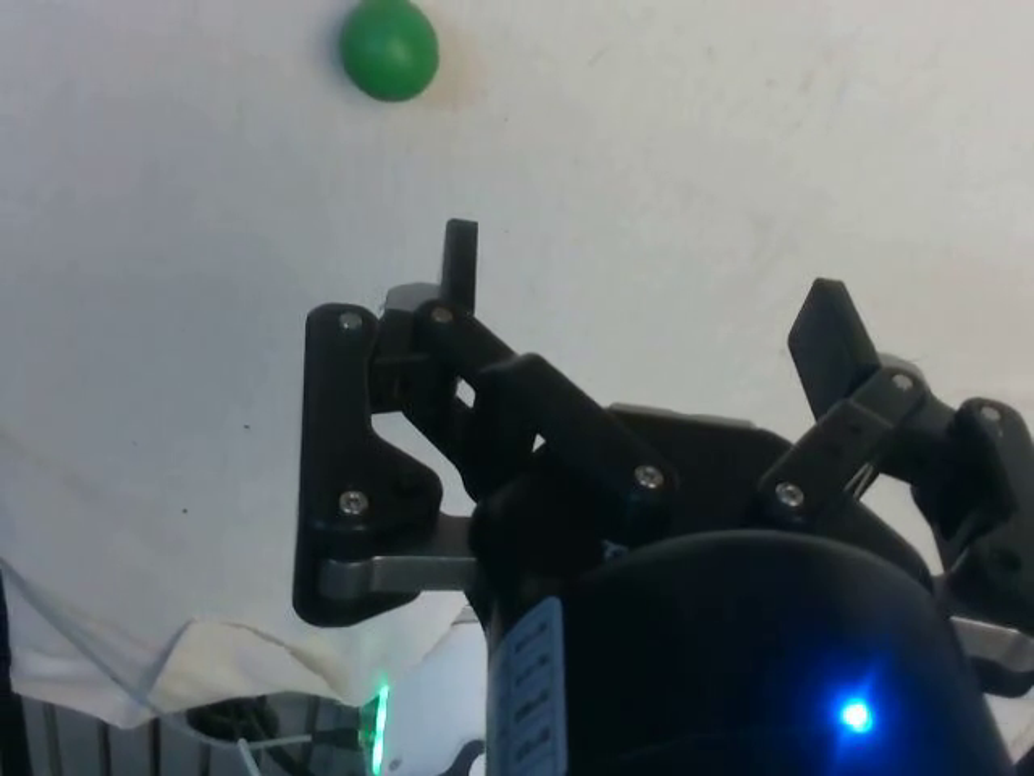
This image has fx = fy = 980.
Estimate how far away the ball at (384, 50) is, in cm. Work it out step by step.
Physical span ~ 4.3 cm
Edge pixels: (338, 50), (438, 50)
Span in pixels = 438 - 338 = 100 px
Distance from the camera = focal length * physical span / span in pixels = 980 * 4.3 / 100 = 42.1 cm
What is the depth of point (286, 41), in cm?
45.5
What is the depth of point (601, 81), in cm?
46.8
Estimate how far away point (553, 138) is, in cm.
48.5
